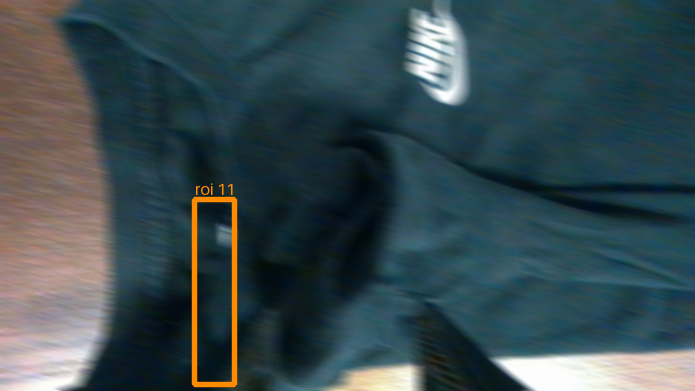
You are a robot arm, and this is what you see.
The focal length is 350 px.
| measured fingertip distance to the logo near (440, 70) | 11.0 centimeters |
